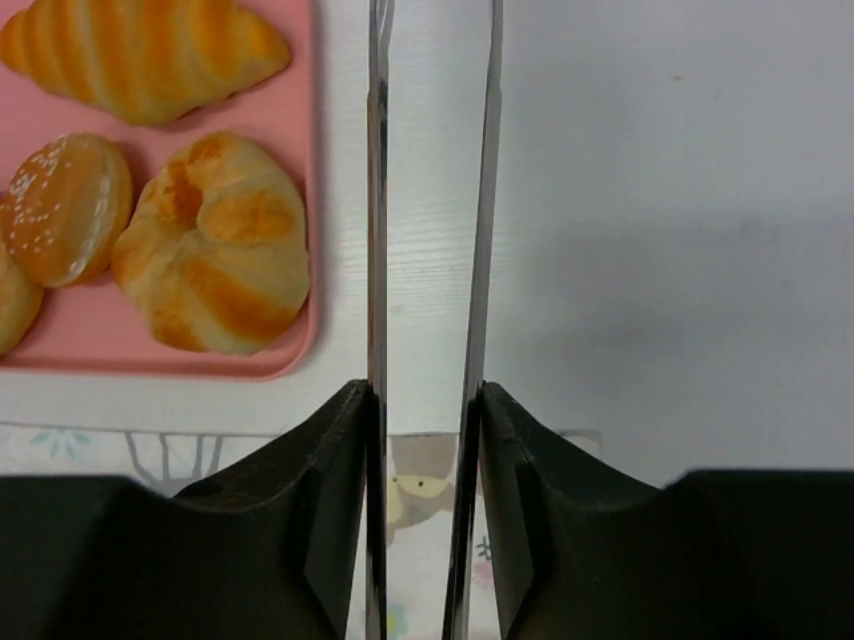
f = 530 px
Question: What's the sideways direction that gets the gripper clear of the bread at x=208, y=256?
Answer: right

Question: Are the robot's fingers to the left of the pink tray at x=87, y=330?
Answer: no

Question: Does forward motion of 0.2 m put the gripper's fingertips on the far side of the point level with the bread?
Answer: yes

